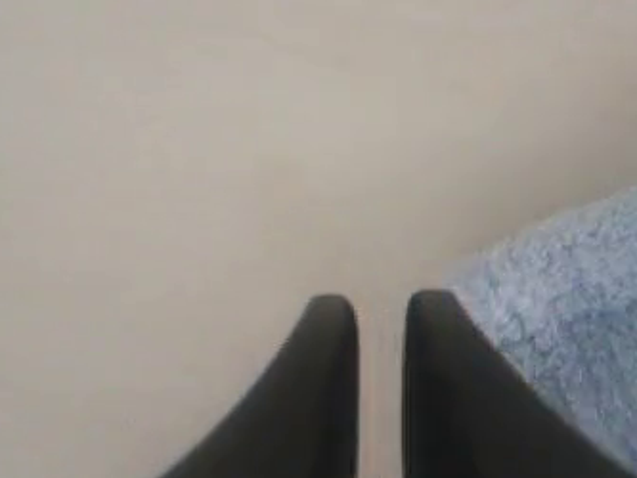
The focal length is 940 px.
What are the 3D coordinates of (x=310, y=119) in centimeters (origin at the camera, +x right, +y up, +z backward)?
(-0.2, 2.7, -20.9)

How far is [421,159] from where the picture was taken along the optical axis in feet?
0.653

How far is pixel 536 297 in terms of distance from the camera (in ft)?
0.601

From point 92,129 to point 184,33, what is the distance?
0.121 feet

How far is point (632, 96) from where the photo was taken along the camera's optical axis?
17.6 centimetres

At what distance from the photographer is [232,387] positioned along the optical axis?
9.26 inches

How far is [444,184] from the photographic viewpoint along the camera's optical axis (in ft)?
0.649

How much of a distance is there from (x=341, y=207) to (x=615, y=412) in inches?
2.82

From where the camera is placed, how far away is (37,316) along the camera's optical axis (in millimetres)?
260

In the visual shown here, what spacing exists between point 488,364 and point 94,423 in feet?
0.598

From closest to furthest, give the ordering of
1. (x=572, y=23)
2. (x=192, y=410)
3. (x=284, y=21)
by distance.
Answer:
(x=572, y=23), (x=284, y=21), (x=192, y=410)

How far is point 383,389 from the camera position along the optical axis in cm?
21.6

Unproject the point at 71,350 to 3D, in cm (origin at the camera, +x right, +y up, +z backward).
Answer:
(-6.4, -2.9, -25.7)

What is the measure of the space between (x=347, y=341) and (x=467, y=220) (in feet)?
0.308

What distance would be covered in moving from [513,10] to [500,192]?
0.037 meters

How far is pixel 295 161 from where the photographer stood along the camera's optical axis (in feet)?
0.701

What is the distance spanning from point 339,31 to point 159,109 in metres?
0.052

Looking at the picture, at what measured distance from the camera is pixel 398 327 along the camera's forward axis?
0.690 ft

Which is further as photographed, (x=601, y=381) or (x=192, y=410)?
(x=192, y=410)

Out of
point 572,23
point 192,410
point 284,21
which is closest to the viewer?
point 572,23

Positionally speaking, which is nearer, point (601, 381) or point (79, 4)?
point (601, 381)

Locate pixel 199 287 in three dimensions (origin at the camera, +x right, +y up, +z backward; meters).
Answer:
(-0.029, -0.012, -0.233)
